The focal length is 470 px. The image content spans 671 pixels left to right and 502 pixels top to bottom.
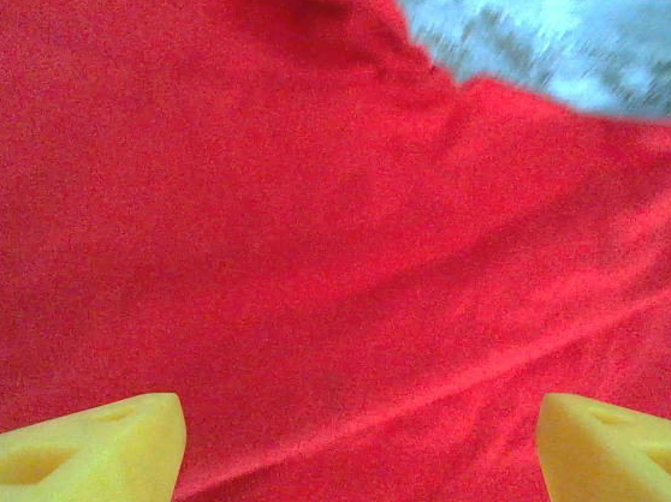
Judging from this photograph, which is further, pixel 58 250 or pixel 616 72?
pixel 616 72

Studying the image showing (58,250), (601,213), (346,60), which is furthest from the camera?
(601,213)

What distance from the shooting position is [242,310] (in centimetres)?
14.9

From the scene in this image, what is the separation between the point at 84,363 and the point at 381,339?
0.299ft

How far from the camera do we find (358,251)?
0.522 feet

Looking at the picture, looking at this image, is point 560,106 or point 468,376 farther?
point 560,106

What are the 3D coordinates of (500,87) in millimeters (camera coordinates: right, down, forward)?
(66, -66, 185)

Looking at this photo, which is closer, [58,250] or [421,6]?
[58,250]

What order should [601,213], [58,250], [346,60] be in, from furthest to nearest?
[601,213]
[346,60]
[58,250]

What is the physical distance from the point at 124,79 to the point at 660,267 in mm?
215

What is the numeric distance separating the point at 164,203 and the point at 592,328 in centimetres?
16.3

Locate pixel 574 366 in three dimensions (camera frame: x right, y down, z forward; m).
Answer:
(0.095, 0.046, 0.184)

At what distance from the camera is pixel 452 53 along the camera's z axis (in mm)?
182

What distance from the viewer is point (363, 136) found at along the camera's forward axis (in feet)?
0.533

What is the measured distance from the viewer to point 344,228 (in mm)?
158

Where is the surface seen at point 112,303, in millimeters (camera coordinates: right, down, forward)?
(-66, 16, 143)

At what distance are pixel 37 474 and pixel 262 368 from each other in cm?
7.7

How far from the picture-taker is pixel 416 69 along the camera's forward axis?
0.171m

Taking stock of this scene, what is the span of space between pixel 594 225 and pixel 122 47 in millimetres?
187

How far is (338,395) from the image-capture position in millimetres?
154

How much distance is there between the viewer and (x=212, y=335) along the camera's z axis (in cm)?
14.8

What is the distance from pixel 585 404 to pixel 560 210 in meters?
0.122

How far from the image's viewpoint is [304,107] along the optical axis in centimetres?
15.8
